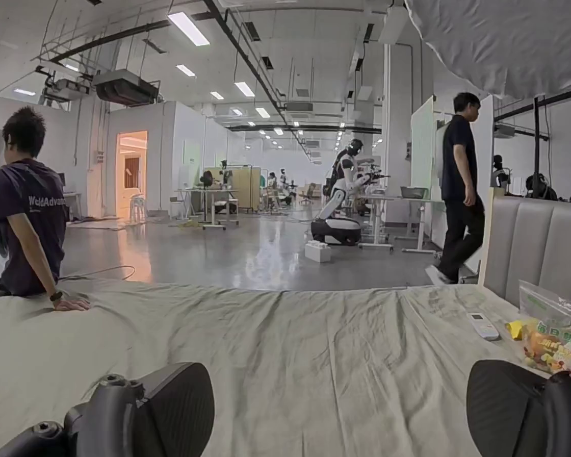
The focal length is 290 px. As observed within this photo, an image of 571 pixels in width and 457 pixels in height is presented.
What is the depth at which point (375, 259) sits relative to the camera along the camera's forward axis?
10.779 ft

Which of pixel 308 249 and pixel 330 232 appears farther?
pixel 330 232

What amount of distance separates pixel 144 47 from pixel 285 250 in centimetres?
631.0

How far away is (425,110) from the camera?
11.908 ft

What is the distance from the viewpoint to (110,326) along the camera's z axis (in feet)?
2.259

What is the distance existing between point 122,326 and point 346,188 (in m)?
3.563

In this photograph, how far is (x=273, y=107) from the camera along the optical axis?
7372 millimetres

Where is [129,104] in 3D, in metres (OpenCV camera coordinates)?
(-4.201, -3.160, 6.550)

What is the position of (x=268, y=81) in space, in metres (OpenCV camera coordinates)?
(-0.585, -4.035, 7.387)

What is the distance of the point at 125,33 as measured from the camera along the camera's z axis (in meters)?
4.100

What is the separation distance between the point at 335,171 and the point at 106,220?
223.17 inches

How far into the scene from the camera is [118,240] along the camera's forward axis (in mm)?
4466

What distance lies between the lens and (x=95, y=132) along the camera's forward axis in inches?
249.95

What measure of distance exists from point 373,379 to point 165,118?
7.623 meters

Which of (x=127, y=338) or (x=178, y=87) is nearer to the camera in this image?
(x=127, y=338)

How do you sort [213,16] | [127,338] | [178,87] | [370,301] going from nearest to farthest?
[127,338] < [370,301] < [213,16] < [178,87]

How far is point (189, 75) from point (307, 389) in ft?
27.413

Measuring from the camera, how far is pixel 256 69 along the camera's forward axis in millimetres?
6937

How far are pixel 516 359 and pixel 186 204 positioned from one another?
707.6 cm

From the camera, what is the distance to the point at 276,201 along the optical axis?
699.4 centimetres

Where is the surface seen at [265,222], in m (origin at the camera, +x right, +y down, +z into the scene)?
(-0.428, -0.123, 6.098)

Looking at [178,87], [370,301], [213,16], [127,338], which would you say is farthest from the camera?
[178,87]
